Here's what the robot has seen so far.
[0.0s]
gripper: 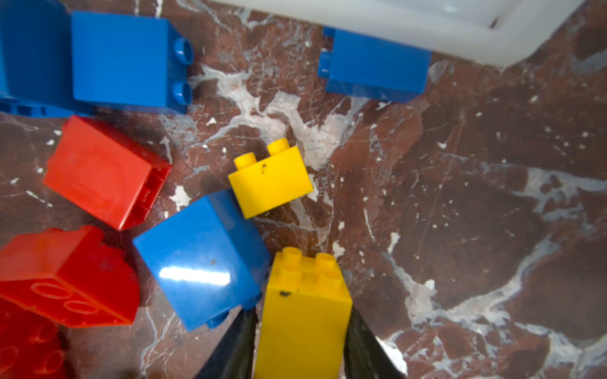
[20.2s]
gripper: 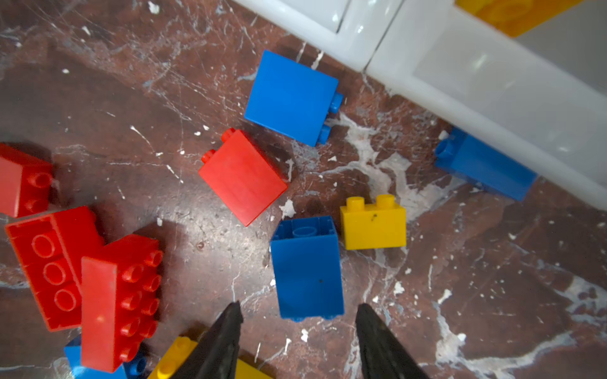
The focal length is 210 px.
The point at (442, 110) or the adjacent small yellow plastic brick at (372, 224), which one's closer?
point at (442, 110)
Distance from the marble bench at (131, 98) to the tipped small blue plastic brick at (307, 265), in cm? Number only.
13.4
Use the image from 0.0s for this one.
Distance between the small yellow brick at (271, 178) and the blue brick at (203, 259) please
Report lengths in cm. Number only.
3.8
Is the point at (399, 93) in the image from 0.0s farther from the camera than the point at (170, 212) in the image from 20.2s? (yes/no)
no
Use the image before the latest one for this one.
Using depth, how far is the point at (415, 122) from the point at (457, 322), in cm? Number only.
10.0
